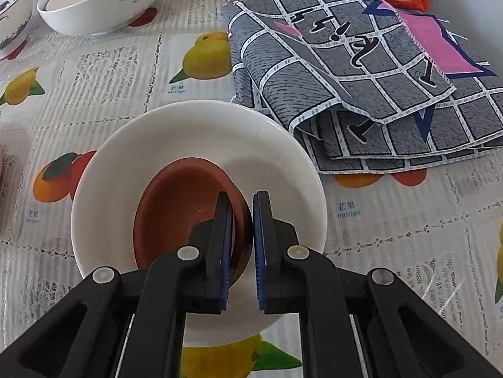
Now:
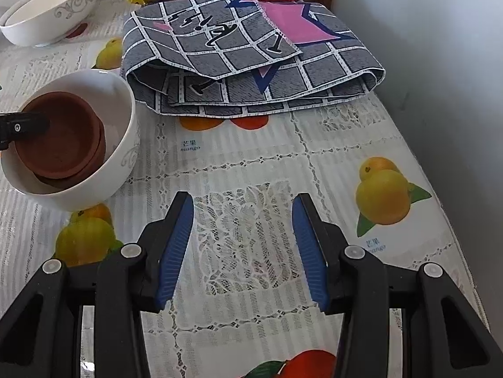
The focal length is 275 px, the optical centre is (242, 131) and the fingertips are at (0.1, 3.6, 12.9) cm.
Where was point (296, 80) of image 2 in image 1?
[456, 126]
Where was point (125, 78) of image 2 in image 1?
[279, 122]
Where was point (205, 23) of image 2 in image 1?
[342, 32]
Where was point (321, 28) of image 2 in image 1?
[463, 56]
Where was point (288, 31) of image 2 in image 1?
[434, 56]
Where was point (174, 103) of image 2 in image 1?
[336, 156]
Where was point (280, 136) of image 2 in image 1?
[439, 195]
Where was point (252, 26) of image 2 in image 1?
[395, 43]
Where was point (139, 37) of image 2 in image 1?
[283, 52]
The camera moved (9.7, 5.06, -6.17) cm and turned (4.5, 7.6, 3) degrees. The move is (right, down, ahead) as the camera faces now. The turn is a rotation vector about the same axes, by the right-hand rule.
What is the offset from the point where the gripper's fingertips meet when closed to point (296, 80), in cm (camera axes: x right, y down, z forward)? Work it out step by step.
Same point in image 1: (456, 126)
Lens distortion: too large to triangulate
Depth by eye ≈ 25.6 cm
Right of the camera ≈ 5.2 cm
Down from the camera ≈ -4.8 cm
From the fingertips = (right, down, depth) - fingertips = (5.2, -4.8, 25.6) - (0.1, 3.6, 12.9) = (5.1, -8.4, 12.7) cm
Would the fingertips close on that exact spot? no
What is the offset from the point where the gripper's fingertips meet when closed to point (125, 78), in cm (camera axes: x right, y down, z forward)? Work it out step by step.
Same point in image 1: (279, 122)
Lens distortion: too large to triangulate
Depth by eye ≈ 20.0 cm
Right of the camera ≈ -9.3 cm
Down from the camera ≈ -4.1 cm
From the fingertips = (right, down, depth) - fingertips = (-9.3, -4.1, 20.0) - (0.1, 3.6, 12.9) = (-9.4, -7.7, 7.1) cm
Would the fingertips close on that exact spot? no
